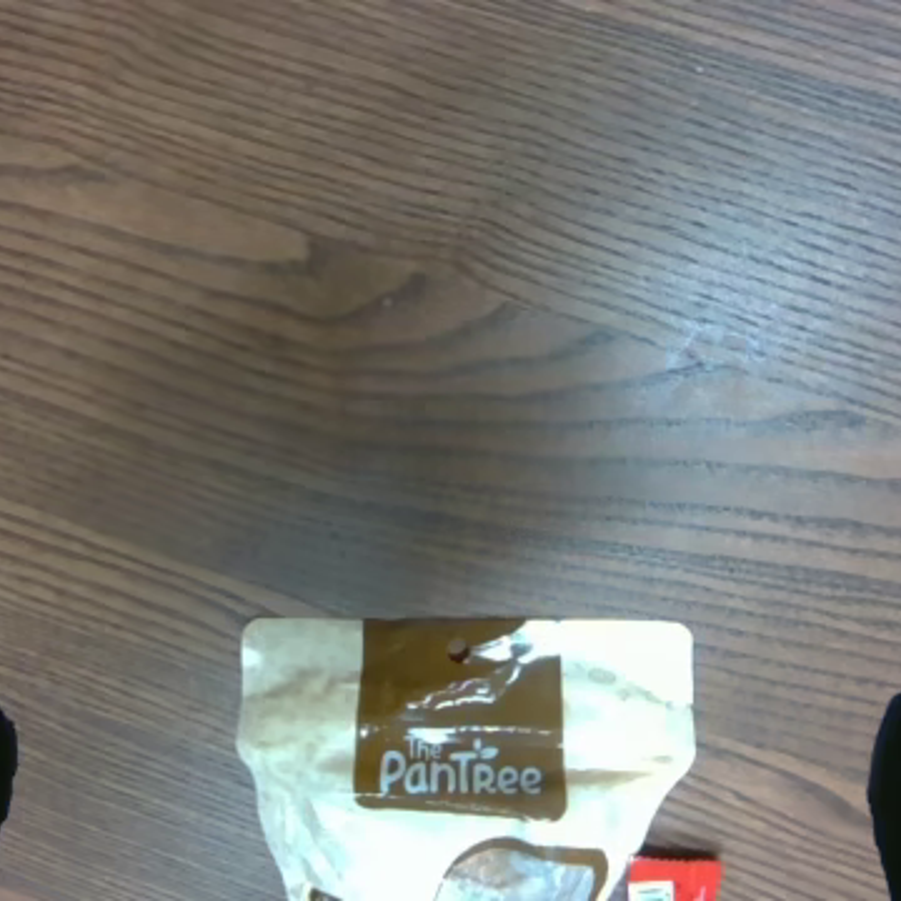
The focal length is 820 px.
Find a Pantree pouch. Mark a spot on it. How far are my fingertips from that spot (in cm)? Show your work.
Where the fingertips would meet: pixel (420, 740), depth ~ 9.5 cm
Pantree pouch: pixel (466, 747), depth ~ 27.1 cm
Ahead = object depth - fingertip depth = 27.1 - 9.5 = 17.6 cm
Right of the fingertips ~ 1.4 cm
Down from the fingertips ~ 6.4 cm
Distance = sqrt(ahead**2 + right**2 + down**2) = sqrt(17.6**2 + 1.4**2 + 6.4**2) = 18.8 cm
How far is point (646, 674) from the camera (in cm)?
27.8
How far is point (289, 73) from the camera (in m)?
0.26
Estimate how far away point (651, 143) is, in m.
0.25
